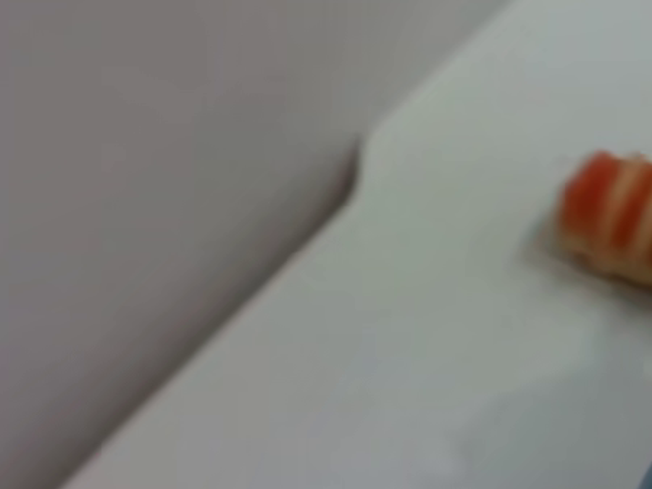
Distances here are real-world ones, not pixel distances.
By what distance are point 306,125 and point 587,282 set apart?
15.0 centimetres

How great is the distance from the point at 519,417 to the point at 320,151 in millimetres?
169

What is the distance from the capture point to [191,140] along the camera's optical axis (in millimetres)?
359

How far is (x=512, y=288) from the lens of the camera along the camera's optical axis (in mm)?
393

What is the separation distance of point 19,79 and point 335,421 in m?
0.174

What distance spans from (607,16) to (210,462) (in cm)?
35.8

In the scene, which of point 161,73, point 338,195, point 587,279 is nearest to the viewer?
point 161,73

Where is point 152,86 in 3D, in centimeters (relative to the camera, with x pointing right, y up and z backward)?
(-6.3, 5.8, -32.8)

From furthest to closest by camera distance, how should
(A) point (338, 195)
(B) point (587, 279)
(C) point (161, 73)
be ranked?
(A) point (338, 195) → (B) point (587, 279) → (C) point (161, 73)

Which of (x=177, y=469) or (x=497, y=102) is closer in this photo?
(x=177, y=469)

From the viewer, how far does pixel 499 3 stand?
0.538 m

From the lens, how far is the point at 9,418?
347mm

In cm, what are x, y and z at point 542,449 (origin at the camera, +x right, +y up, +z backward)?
(8.3, -7.9, -33.8)

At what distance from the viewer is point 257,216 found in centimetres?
42.3

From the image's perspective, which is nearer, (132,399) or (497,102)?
(132,399)

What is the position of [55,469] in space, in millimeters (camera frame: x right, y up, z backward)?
(-113, -95, -383)

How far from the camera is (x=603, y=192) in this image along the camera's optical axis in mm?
376

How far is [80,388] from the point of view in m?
0.373

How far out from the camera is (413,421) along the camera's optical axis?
0.352 meters

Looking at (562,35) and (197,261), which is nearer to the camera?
(197,261)

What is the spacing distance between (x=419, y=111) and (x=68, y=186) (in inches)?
8.89

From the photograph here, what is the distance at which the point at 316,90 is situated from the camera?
1.367 feet

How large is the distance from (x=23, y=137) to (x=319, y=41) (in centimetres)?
15.5
